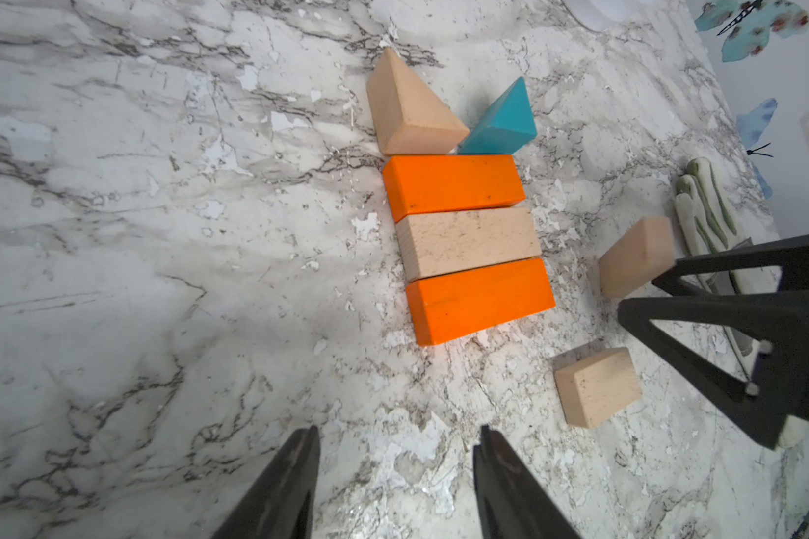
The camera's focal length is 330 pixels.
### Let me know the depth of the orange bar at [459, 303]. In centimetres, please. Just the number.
16.1

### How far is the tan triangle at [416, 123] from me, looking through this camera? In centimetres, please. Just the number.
15.8

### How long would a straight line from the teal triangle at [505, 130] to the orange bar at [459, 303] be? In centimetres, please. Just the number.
9.7

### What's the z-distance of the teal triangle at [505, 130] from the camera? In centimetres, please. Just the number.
18.7

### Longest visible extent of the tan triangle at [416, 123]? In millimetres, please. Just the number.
52

